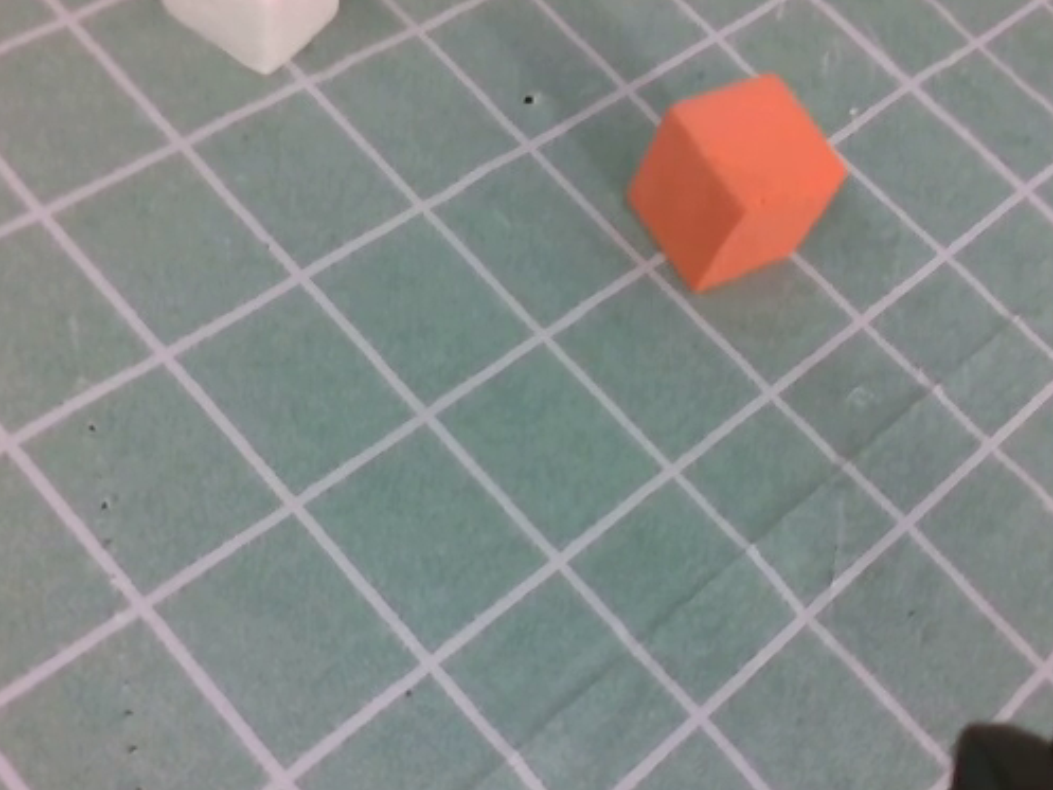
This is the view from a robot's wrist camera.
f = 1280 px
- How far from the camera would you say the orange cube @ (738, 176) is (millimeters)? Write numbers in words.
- three hundred twenty-two millimetres
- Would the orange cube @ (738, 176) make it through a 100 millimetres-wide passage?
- yes
